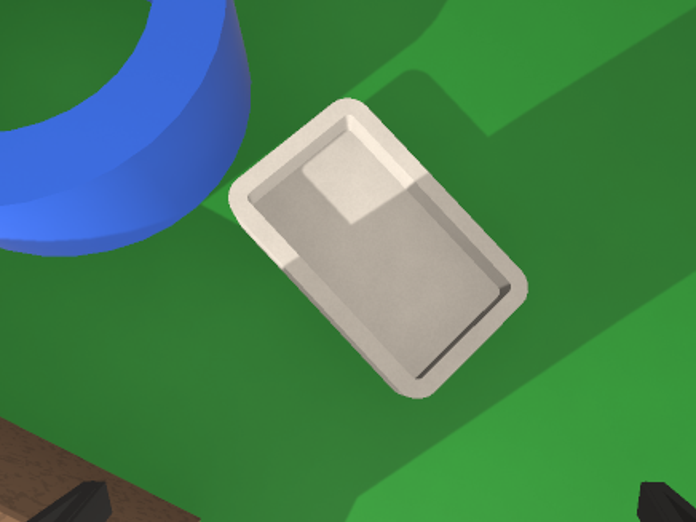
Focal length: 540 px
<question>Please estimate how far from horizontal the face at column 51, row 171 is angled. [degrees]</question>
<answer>0</answer>
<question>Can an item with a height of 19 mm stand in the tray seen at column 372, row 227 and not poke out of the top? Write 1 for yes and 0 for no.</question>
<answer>0</answer>
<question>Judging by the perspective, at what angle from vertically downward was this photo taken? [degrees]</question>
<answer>12</answer>
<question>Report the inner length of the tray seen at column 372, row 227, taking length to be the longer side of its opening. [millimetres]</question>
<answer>73</answer>
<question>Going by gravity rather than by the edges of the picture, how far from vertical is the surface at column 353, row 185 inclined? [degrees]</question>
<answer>90</answer>
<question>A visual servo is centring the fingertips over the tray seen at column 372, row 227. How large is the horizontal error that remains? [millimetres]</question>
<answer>62</answer>
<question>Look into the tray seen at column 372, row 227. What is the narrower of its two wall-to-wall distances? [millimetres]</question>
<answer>41</answer>
